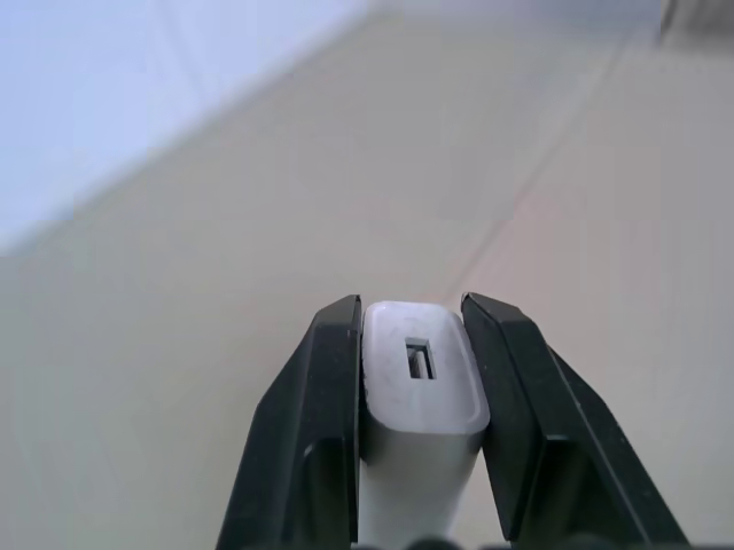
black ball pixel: Not visible
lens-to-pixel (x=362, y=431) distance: 74 mm
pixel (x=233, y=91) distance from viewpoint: 565 mm
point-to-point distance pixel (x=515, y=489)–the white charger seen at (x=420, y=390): 20 mm
